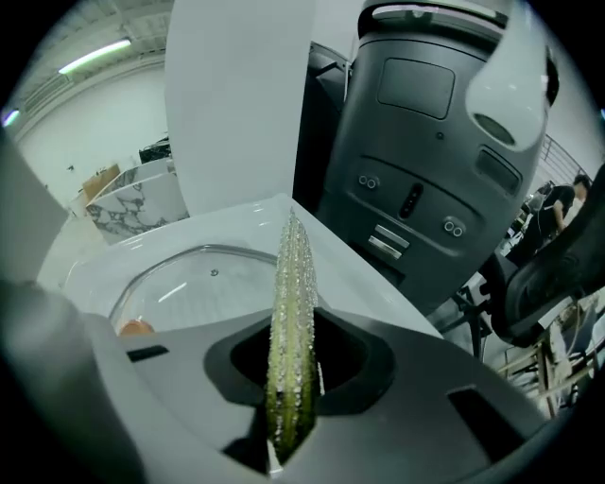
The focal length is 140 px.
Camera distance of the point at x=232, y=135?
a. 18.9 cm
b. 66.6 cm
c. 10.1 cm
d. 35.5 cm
a
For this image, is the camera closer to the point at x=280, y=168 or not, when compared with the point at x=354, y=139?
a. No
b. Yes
b
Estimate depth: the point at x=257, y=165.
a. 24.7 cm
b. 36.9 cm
a
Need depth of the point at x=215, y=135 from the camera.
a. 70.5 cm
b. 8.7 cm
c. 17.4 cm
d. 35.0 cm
c
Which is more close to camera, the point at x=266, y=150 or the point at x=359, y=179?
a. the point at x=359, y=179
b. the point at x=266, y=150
b
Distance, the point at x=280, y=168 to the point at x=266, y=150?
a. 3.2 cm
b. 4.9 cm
b
